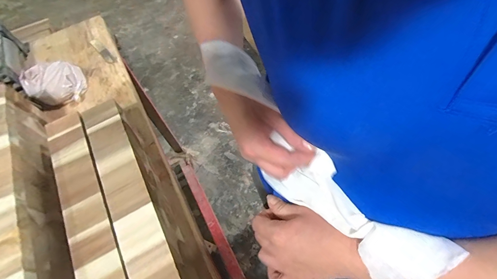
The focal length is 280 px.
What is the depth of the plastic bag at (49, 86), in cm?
54.3
